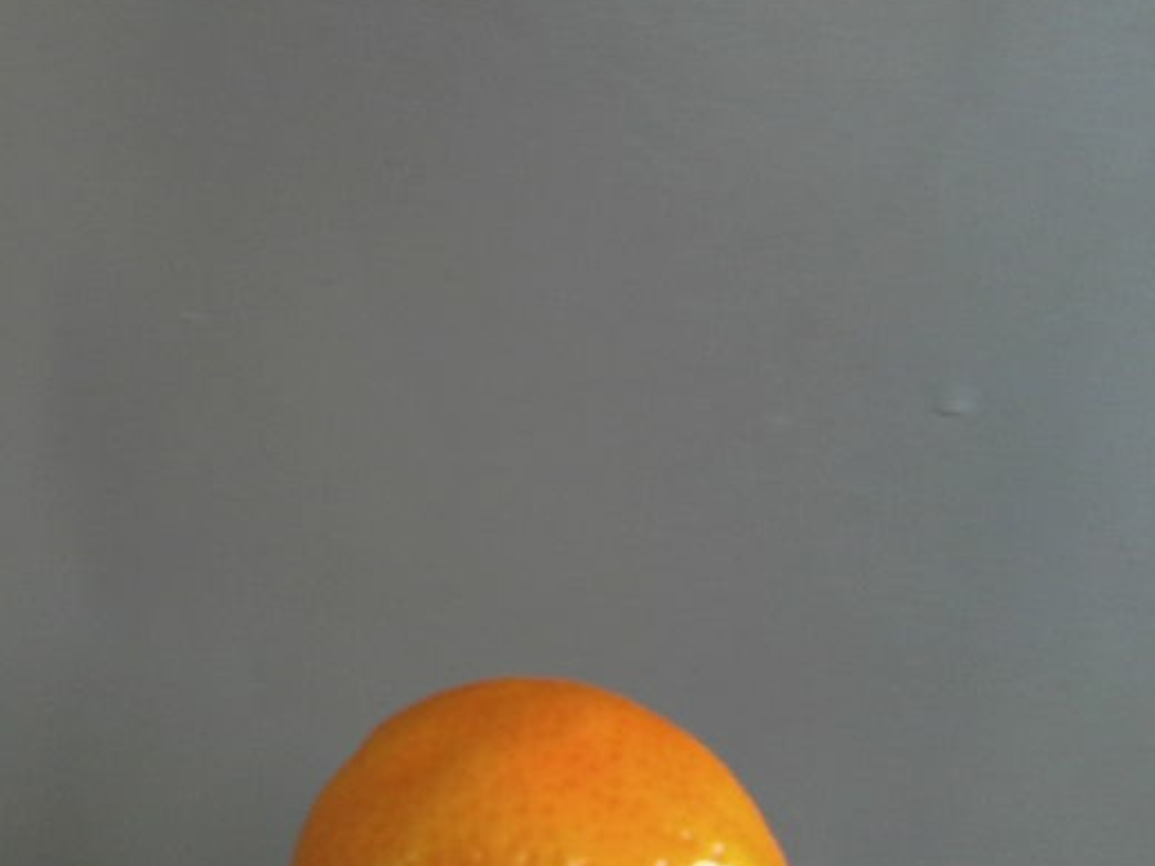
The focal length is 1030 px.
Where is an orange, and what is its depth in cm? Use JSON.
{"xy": [516, 811], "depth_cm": 11.6}
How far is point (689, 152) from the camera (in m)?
0.208
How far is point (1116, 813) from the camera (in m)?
0.202
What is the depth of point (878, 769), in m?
0.205
